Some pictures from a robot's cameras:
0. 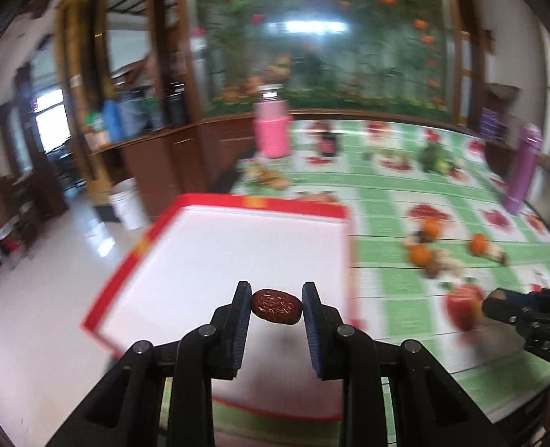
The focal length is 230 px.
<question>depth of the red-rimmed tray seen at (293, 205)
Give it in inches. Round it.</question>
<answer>12 inches</answer>
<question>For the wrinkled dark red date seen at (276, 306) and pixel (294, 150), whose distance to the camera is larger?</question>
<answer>Pixel (294, 150)</answer>
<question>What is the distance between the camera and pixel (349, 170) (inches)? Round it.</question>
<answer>18 inches</answer>
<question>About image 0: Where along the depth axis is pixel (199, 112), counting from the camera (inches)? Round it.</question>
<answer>51 inches</answer>
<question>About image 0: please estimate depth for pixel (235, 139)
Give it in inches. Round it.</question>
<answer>53 inches</answer>
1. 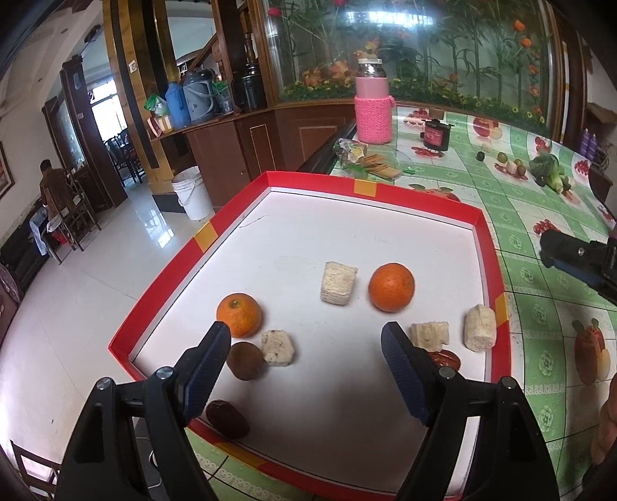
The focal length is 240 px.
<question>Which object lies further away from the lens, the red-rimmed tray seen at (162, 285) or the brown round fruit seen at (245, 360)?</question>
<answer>The red-rimmed tray</answer>
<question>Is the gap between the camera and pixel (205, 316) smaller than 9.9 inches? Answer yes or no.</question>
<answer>Yes</answer>
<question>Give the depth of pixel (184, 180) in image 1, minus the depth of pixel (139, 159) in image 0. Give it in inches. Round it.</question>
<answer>14 inches</answer>
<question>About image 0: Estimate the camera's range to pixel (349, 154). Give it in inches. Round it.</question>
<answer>21 inches</answer>
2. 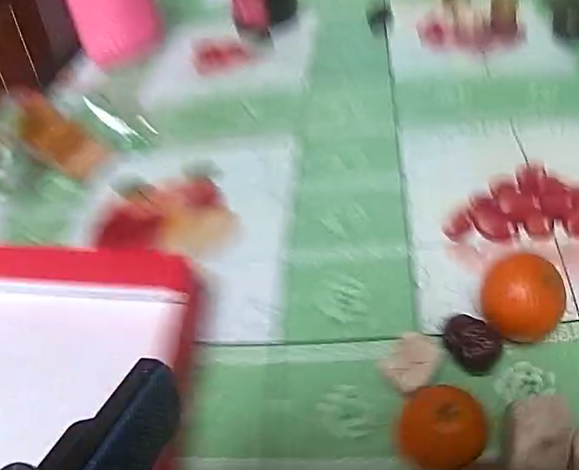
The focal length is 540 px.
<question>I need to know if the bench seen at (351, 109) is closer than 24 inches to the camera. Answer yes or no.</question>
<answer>Yes</answer>
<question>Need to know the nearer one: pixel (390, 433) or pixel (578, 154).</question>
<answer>Pixel (390, 433)</answer>
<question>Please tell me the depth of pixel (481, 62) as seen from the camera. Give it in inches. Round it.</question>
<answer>14 inches</answer>
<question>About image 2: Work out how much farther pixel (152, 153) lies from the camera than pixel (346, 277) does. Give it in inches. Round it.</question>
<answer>4 inches</answer>
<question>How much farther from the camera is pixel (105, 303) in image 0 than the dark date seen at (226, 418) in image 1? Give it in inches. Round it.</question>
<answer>3 inches</answer>
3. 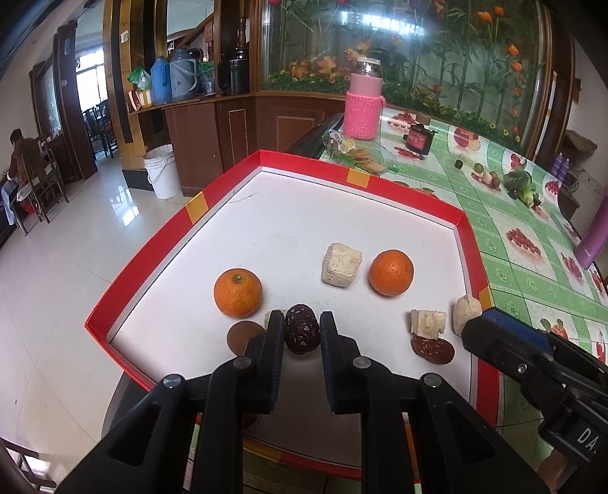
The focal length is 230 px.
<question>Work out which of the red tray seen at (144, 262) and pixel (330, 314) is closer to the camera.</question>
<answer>Pixel (330, 314)</answer>
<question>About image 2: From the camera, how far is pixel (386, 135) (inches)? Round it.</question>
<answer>12 inches</answer>
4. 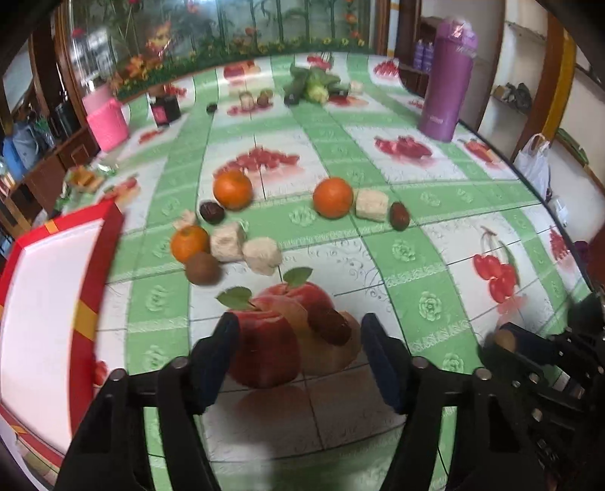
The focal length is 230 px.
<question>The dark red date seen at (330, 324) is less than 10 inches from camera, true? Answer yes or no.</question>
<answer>Yes</answer>
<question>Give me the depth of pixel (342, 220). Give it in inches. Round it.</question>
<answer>7 inches</answer>
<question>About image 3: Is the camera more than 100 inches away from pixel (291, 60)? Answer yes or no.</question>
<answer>No</answer>
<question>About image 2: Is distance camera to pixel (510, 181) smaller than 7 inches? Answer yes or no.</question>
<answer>No</answer>
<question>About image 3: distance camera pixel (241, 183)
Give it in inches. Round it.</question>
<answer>10 inches</answer>
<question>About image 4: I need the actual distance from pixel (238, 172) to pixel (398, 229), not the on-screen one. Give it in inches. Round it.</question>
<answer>6 inches</answer>
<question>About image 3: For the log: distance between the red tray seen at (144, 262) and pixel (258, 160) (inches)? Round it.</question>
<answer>7 inches</answer>
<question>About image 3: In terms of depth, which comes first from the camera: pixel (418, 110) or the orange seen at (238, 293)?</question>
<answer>The orange seen at (238, 293)</answer>
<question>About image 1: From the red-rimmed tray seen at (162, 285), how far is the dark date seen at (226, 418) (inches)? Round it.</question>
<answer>5 inches</answer>
